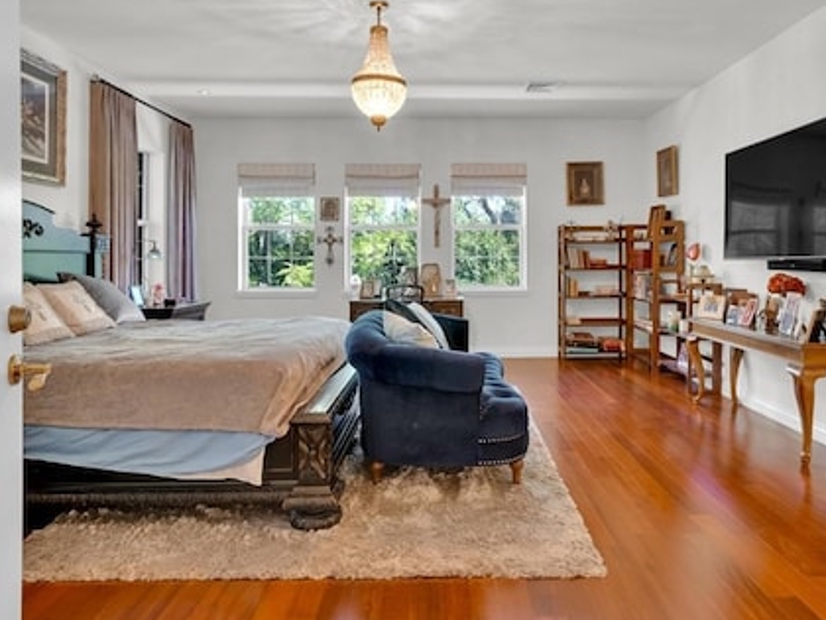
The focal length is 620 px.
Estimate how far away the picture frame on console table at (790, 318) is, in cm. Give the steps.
Endpoints: (795, 292), (786, 336)
Physical size: about 28.0 cm
Size in pixels = sqrt((795 - 786)^2 + (336 - 292)^2) = 45 px
Depth = focal length * physical size / size in pixels = 620 * 28.0 / 45 = 385.8 cm
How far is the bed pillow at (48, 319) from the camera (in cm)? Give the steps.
Endpoints: (29, 282), (29, 345)
Physical size: about 33.1 cm
Size in pixels = 345 - 282 = 63 px
Depth = focal length * physical size / size in pixels = 620 * 33.1 / 63 = 325.7 cm
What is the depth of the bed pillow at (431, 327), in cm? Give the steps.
Endpoints: (413, 302), (450, 349)
Physical size: about 38.4 cm
Size in pixels = sqrt((450 - 413)^2 + (349 - 302)^2) = 60 px
Depth = focal length * physical size / size in pixels = 620 * 38.4 / 60 = 396.8 cm
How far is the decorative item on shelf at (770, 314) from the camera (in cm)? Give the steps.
Endpoints: (775, 294), (767, 334)
Physical size: about 26.6 cm
Size in pixels = sqrt((775 - 767)^2 + (334 - 294)^2) = 41 px
Depth = focal length * physical size / size in pixels = 620 * 26.6 / 41 = 402.2 cm
